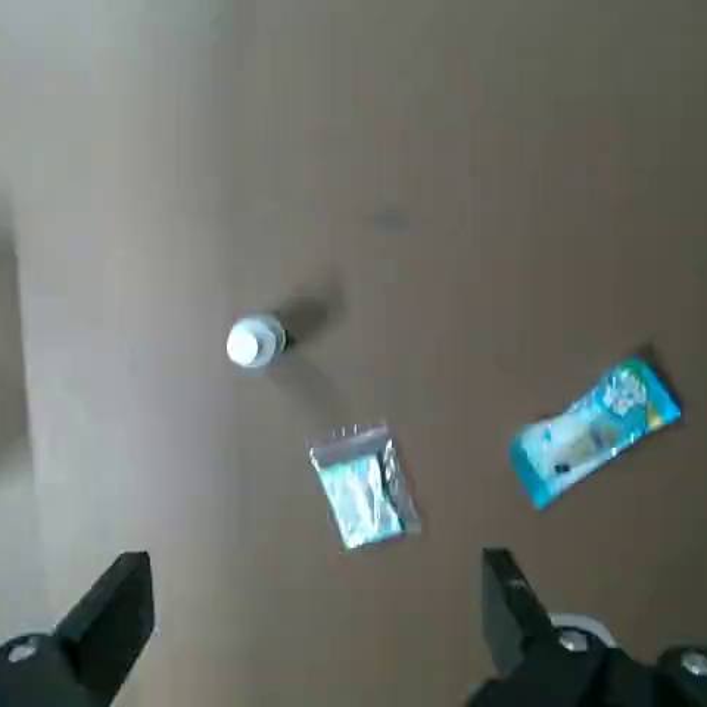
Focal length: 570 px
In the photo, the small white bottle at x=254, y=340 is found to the left of the gripper.
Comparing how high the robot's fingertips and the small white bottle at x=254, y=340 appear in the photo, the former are lower.
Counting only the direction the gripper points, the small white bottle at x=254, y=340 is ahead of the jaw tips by 0.356 m.
